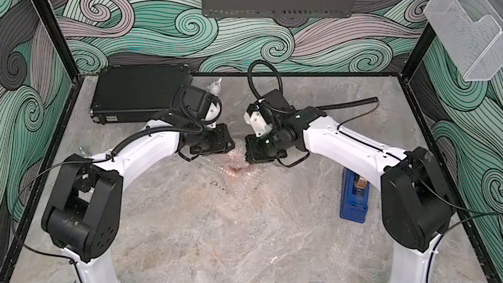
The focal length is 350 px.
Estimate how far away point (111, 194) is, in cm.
47.1
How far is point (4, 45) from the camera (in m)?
0.888
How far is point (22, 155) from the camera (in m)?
0.968
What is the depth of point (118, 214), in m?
0.508
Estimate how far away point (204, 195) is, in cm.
94.3
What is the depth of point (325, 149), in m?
0.624
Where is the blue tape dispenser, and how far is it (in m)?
(353, 205), 0.858 m
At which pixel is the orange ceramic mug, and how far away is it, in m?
(233, 168), 0.882 m
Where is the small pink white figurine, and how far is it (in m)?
(214, 88), 1.098 m
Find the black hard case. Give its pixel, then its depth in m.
(127, 87), 1.134 m
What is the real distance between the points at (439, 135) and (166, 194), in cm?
86.2
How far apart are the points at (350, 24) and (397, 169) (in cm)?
72.9
